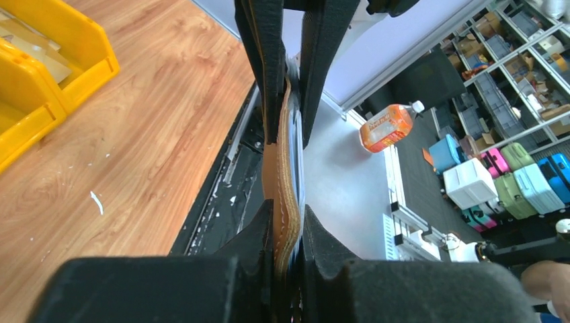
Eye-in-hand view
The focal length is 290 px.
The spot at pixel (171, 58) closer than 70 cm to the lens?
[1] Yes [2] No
[1] Yes
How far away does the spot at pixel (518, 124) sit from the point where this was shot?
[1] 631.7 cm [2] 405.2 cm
[2] 405.2 cm
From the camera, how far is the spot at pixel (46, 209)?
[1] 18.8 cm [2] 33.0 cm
[2] 33.0 cm
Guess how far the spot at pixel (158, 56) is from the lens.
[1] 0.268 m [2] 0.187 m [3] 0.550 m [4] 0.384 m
[3] 0.550 m
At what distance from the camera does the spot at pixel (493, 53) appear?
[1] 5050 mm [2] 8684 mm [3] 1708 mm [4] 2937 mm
[1] 5050 mm
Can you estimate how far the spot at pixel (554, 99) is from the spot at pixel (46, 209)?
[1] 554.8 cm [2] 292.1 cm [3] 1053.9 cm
[1] 554.8 cm
